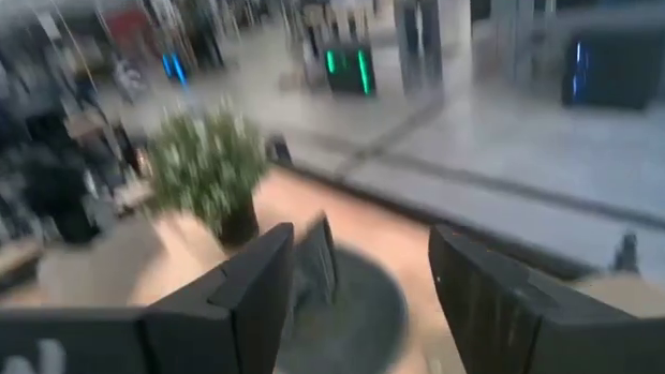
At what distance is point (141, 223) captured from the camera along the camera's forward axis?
58.8 centimetres

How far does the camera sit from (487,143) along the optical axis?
2.363 metres

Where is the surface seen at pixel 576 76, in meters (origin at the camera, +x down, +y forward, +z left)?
(-0.780, 2.471, -1.722)

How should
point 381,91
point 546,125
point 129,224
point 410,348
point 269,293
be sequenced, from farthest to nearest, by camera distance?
point 381,91, point 546,125, point 129,224, point 410,348, point 269,293

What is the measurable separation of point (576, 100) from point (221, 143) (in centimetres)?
288.9

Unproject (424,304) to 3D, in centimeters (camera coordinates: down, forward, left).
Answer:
(12.9, 38.3, -10.0)

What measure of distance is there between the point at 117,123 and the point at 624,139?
2583mm

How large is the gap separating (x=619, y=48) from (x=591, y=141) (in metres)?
0.688

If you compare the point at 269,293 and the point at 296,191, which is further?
the point at 296,191

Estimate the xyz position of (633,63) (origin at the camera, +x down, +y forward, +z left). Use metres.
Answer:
(-0.788, 2.242, -1.923)

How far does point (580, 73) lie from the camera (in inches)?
96.40

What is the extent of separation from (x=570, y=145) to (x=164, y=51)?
4067 mm

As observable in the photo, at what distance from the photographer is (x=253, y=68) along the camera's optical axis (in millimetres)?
4531

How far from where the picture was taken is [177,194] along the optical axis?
0.433 m

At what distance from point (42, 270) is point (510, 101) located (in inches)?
121.31

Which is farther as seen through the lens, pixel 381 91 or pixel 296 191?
pixel 381 91

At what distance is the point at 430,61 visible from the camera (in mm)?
3675

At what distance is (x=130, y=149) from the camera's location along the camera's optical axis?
54.5 cm

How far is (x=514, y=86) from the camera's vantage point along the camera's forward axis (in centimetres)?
296.7

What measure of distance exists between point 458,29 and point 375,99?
1232 millimetres

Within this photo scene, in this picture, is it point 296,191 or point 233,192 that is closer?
point 233,192

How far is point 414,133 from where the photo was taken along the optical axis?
106.29 inches

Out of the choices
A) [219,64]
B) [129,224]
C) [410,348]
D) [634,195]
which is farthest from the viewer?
[219,64]
